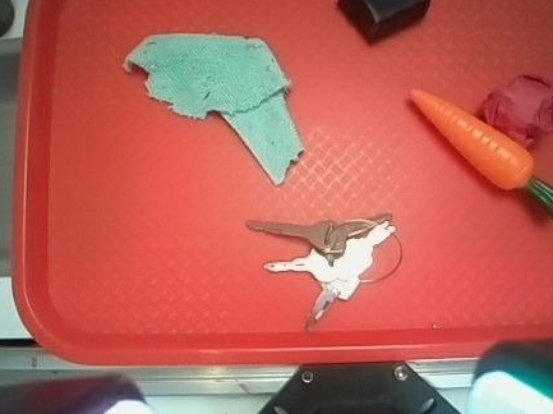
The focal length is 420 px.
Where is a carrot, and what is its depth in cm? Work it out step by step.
Location: (475, 141)
Endpoints: (474, 169), (502, 135)
Size in pixels = √((502 - 474)² + (169 - 135)²) = 44 px
Real size ≈ 2.8 cm
Depth = focal length · real size / size in pixels = 420 · 2.8 / 44 = 26.7 cm
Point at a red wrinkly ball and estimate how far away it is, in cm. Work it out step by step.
Location: (522, 109)
Endpoints: (505, 135), (542, 78)
Size in pixels = √((542 - 505)² + (135 - 78)²) = 68 px
Real size ≈ 4.3 cm
Depth = focal length · real size / size in pixels = 420 · 4.3 / 68 = 26.6 cm
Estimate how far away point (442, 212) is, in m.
0.292
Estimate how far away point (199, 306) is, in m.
0.286
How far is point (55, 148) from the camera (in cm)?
29.2
